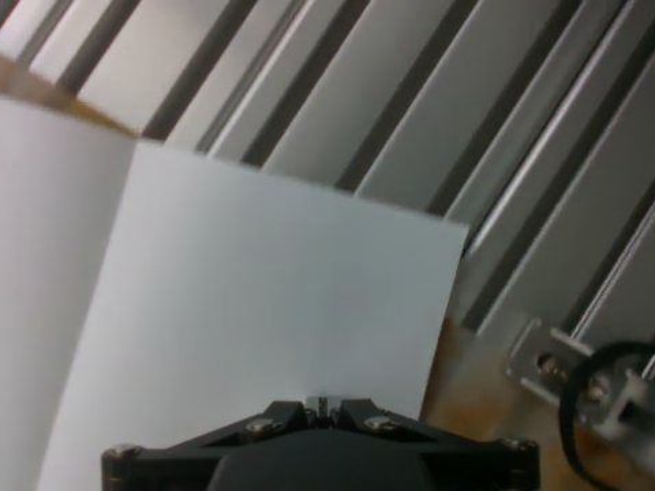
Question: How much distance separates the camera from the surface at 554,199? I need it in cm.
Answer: It's 27.7 cm away.

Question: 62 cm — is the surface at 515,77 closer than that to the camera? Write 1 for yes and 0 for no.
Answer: 1

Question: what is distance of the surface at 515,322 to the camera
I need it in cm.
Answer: Estimated at 27.6 cm.

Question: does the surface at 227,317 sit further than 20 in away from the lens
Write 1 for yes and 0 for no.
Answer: 0

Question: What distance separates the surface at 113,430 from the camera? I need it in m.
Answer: I'd say 0.258 m.

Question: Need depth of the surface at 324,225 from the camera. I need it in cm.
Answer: About 26.6 cm from the camera.

